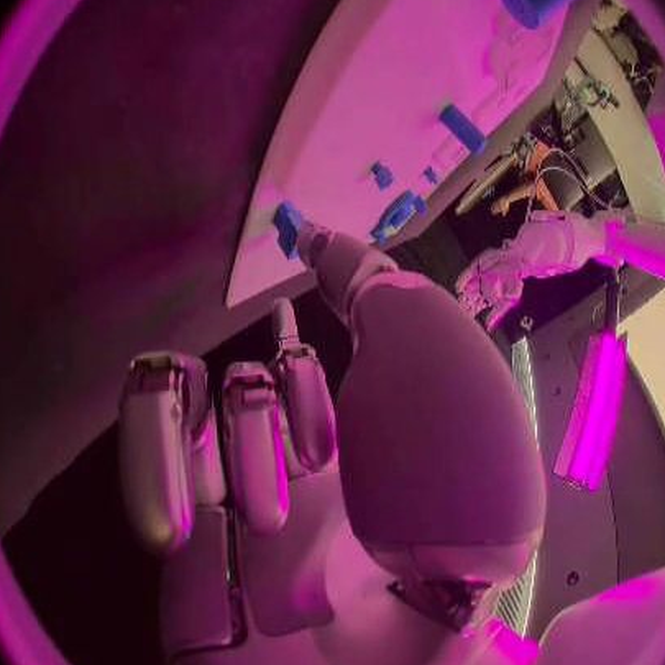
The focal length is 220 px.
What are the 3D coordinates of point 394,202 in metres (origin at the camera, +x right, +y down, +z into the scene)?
(0.081, -0.139, 0.271)

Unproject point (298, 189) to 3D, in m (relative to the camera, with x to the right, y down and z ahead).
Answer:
(-0.022, -0.070, 0.126)

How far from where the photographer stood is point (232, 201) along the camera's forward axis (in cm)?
11.1

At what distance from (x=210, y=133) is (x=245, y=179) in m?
0.035

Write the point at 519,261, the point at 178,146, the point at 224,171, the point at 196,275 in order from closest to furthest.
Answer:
the point at 178,146 → the point at 224,171 → the point at 196,275 → the point at 519,261

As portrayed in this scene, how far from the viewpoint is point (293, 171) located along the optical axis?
0.360ft

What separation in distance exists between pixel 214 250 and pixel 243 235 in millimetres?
22

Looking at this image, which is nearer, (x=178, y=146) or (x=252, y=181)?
(x=178, y=146)

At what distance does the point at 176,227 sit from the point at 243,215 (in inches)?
1.74

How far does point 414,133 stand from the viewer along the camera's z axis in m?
0.141

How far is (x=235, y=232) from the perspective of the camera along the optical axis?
0.135 m

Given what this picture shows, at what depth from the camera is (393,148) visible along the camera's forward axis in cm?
14.4

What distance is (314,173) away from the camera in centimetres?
12.1

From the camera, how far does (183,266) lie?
120 millimetres

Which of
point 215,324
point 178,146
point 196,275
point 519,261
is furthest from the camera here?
point 519,261

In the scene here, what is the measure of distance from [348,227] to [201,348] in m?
0.205

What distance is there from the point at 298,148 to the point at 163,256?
0.282 ft

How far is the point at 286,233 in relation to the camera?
126 millimetres

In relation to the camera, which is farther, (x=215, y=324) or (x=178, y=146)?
(x=215, y=324)

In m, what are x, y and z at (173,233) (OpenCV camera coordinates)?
(-0.083, -0.041, 0.096)

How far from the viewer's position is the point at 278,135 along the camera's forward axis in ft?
0.298

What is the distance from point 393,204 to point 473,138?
0.155m

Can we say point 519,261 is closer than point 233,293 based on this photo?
No
